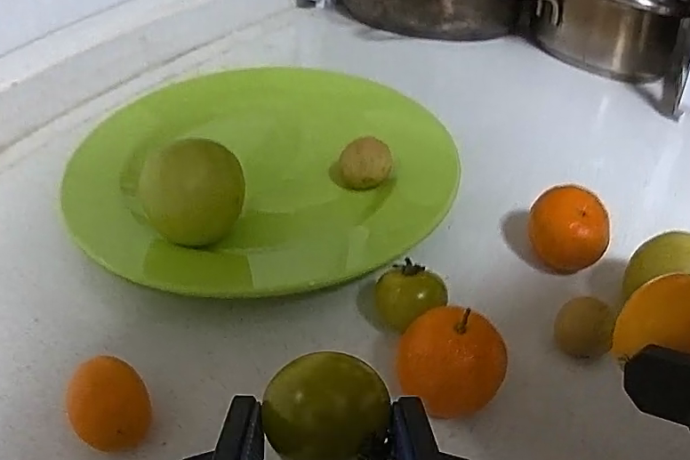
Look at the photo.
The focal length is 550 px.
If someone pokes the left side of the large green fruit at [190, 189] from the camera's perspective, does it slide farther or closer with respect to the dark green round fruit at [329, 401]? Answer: closer
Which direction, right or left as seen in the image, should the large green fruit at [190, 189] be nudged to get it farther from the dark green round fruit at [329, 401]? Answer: left
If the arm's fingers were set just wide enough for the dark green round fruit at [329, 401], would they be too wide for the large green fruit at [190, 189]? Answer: no
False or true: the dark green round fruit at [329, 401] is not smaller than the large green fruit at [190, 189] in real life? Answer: false
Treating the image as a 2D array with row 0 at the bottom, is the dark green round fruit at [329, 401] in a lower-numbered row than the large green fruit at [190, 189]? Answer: yes
